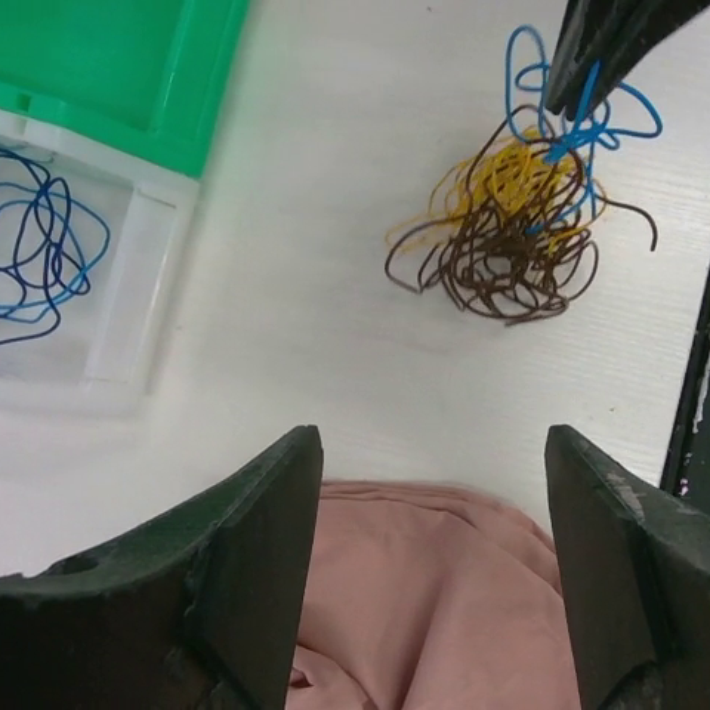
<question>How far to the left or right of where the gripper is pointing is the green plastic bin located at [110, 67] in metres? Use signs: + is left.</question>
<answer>+0.173</answer>
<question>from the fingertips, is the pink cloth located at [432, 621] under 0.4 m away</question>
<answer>yes</answer>
